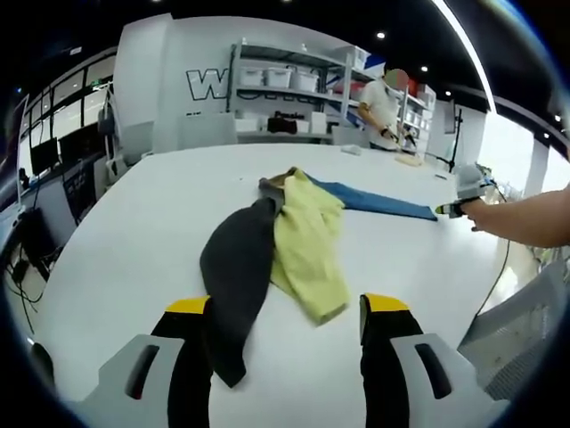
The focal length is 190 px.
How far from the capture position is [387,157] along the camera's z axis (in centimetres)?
119.8

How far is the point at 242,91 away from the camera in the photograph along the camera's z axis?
2.151m

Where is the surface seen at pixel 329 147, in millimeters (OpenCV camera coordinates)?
(259, -434, 1169)

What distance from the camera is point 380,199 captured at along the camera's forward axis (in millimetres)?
486

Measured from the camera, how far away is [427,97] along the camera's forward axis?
3.156m

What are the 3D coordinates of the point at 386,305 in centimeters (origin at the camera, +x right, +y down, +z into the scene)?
(5.1, 4.8, 8.2)

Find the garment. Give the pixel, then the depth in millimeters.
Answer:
(294, 241), 253 millimeters

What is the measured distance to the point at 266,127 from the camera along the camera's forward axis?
2.049 m

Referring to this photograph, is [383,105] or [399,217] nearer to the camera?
[399,217]

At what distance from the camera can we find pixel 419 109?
3404 mm

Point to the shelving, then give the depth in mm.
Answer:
(285, 90), 1832 mm

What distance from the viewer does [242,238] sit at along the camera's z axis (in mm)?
270

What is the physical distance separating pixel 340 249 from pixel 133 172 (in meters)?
0.810

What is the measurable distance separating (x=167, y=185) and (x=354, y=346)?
56.5 centimetres

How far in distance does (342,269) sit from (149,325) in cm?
26.4

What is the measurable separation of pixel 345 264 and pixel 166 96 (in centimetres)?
273.5

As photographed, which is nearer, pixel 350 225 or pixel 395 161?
pixel 350 225

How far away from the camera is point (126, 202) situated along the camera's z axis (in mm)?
360

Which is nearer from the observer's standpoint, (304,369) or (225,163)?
(304,369)
